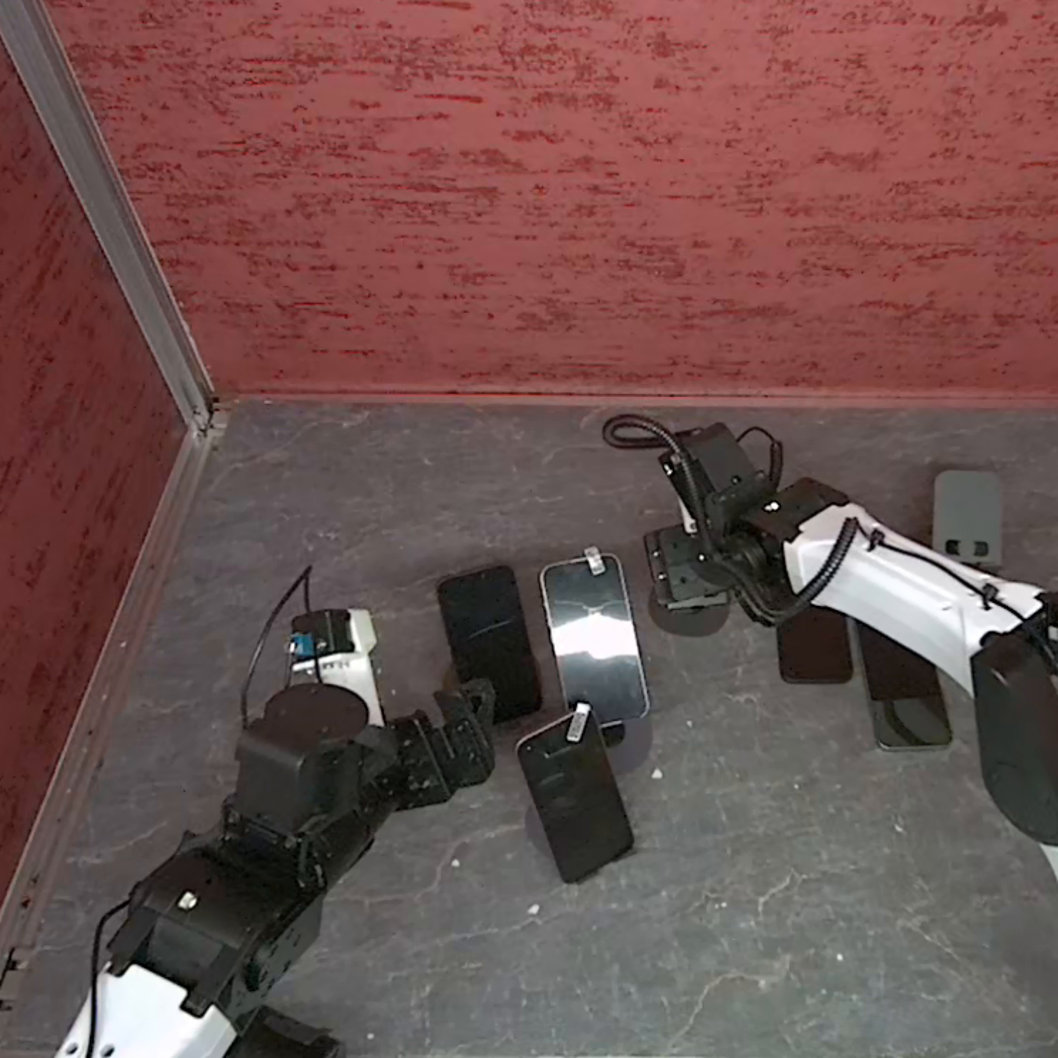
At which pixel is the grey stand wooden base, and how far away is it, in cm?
(967, 502), 103.8 cm
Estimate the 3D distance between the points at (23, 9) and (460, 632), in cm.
65.1
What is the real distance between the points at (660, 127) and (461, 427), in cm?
42.5
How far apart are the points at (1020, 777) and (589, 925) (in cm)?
42.5
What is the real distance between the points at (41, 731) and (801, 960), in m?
0.72
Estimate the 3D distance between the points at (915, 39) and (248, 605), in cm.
83.9
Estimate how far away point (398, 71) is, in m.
0.94
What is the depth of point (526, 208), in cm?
104.8
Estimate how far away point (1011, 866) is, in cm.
89.1
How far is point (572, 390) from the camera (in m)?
1.26
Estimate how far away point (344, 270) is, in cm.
112.0
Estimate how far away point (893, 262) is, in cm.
110.7
